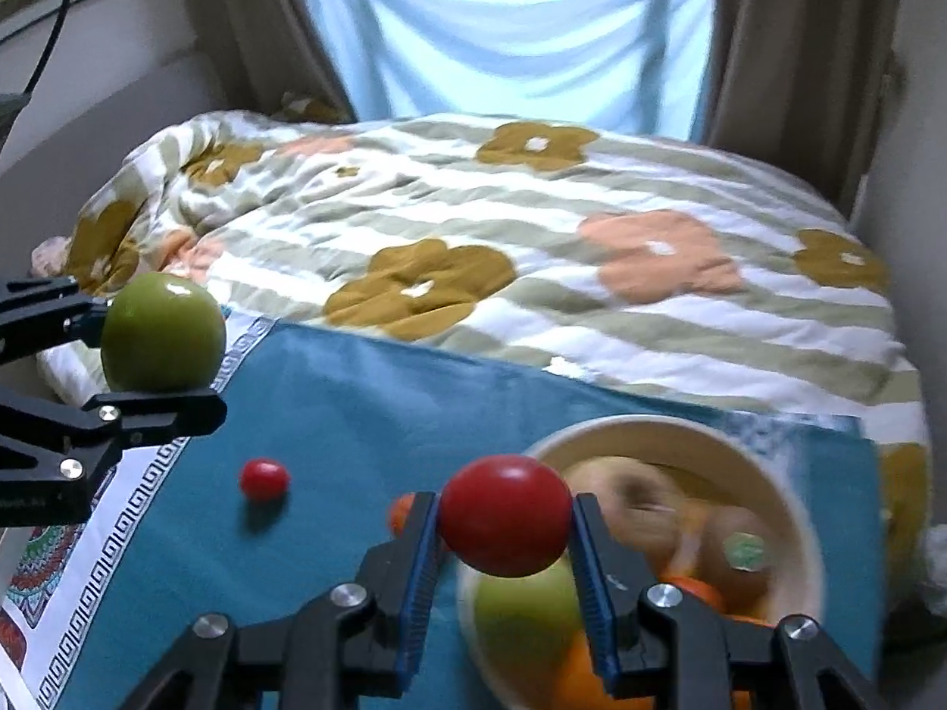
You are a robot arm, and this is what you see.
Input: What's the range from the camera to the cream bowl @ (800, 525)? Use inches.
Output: 9 in
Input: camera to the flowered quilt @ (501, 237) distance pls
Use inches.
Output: 30 in
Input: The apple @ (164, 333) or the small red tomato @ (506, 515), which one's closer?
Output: the small red tomato
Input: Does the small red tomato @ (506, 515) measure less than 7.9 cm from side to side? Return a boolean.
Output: true
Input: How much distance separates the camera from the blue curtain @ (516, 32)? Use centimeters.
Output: 112 cm
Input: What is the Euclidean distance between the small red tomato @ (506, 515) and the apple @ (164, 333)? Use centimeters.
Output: 13 cm
